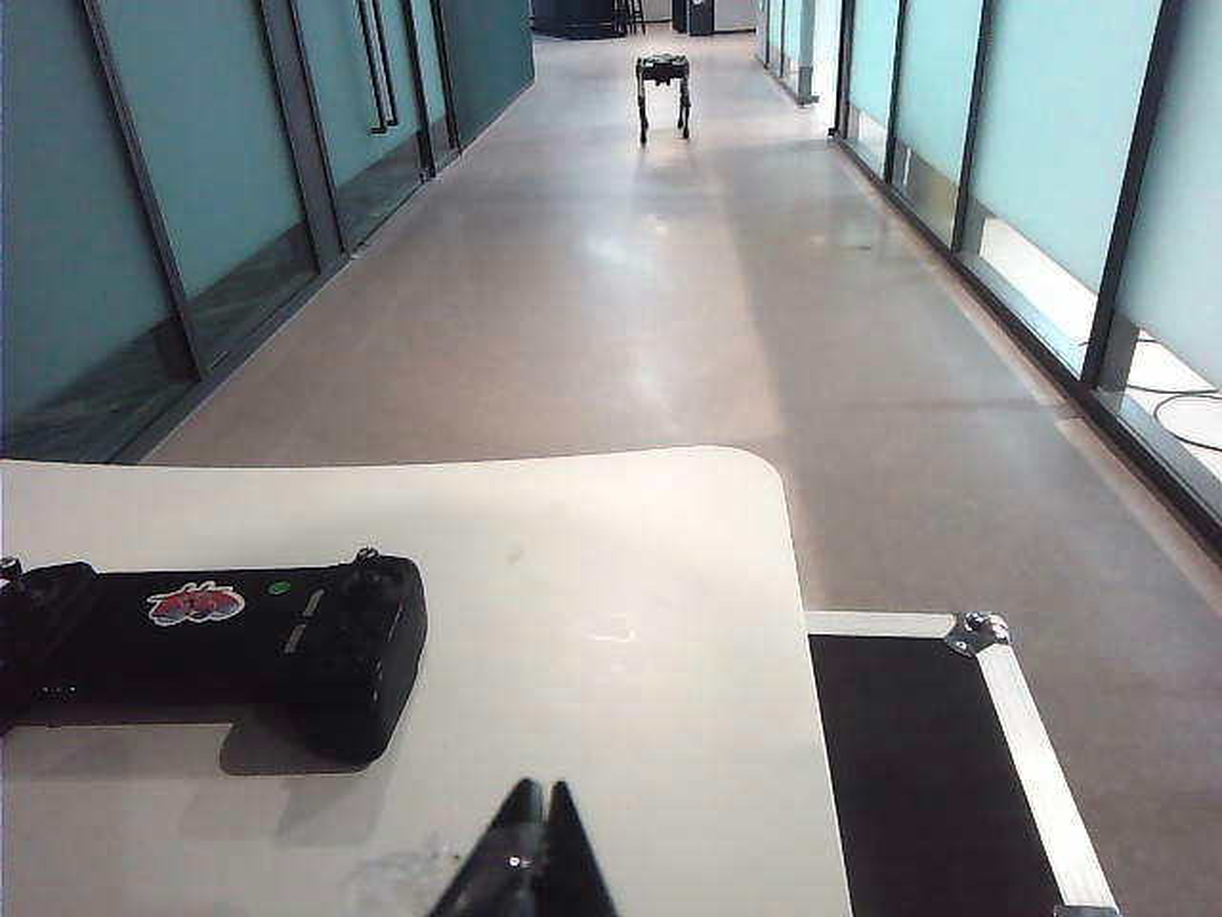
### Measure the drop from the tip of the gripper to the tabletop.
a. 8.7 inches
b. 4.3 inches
a

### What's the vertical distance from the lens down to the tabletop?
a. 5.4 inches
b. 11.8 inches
b

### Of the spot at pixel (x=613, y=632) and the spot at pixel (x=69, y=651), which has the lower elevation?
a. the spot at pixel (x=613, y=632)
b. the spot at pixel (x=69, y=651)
a

